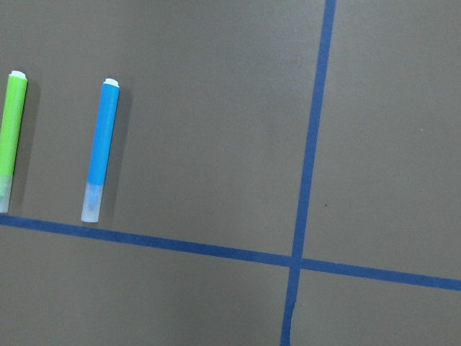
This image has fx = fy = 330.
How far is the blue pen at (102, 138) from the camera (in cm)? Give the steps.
Physical size: about 13.6 cm
Edges: (89, 222), (112, 79)
Size in pixels = sqrt((112 - 89)^2 + (222 - 79)^2) = 145 px
Depth = focal length * physical size / size in pixels = 330 * 13.6 / 145 = 31.0 cm
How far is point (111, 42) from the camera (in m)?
0.324
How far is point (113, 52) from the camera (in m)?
0.324
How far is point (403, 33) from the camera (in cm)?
31.7
